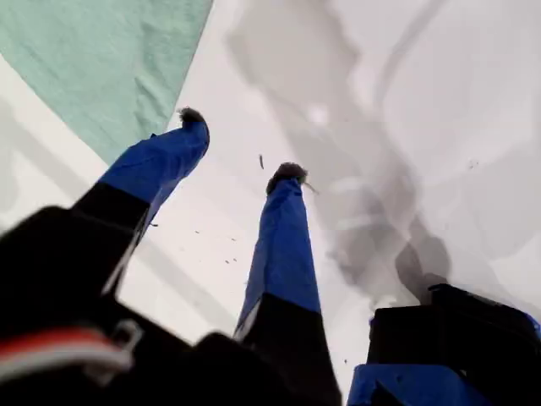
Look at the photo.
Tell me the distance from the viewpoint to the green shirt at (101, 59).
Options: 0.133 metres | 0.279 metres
0.279 metres
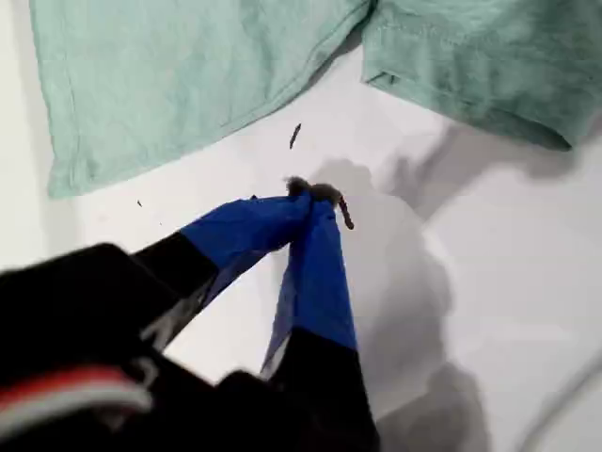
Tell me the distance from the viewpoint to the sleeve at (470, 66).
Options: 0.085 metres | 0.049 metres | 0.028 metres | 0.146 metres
0.146 metres
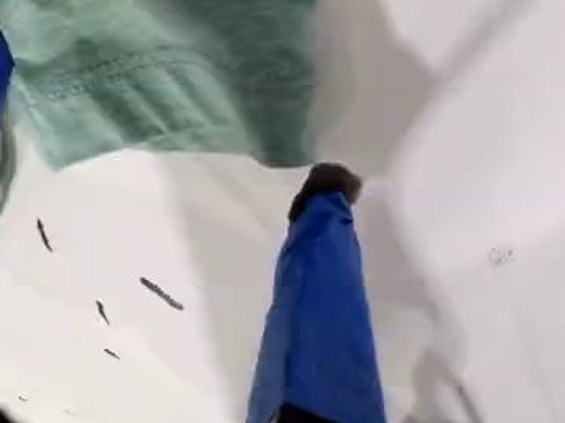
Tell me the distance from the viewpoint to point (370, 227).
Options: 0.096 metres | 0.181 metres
0.181 metres
